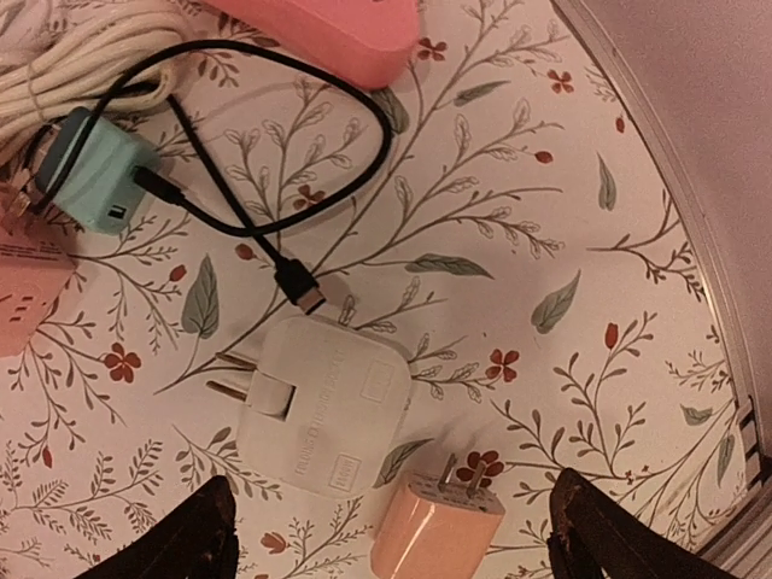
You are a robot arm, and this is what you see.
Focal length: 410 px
<question>Which way across the photo must the pink adapter seen at (363, 41) be dragged so that it reaches the pink plug seen at (36, 268)? Answer right or left.</question>
<answer>left</answer>
<question>Would the fingertips end up beyond the pink plug seen at (36, 268) if the gripper moved forward exactly 10 centimetres? Write 1 for yes and 0 for no.</question>
<answer>1</answer>
<question>Considering only the image's vertical axis, to reach the pink plug seen at (36, 268), which way does the pink adapter seen at (363, 41) need to move?</question>
<answer>down</answer>
